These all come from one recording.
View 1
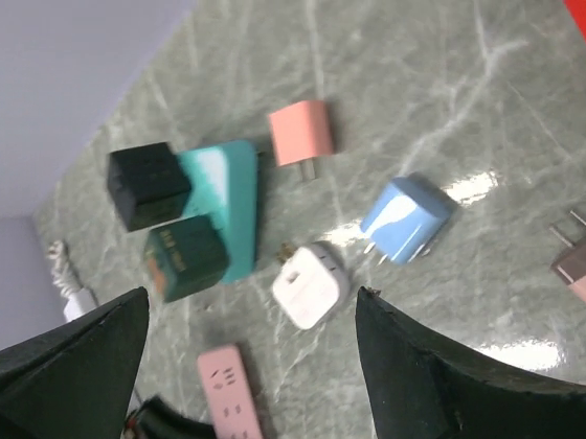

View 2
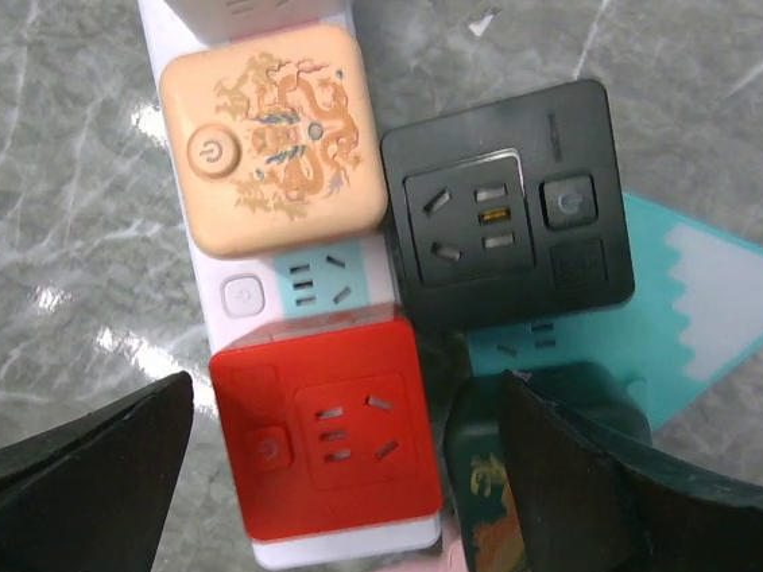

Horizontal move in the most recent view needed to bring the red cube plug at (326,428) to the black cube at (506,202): right.
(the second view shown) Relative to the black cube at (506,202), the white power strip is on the left in the image.
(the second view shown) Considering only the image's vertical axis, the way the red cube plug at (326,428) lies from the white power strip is down.
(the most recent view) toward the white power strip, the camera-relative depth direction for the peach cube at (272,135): farther
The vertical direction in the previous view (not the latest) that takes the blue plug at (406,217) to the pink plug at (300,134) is up.
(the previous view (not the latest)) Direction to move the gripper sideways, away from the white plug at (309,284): left.
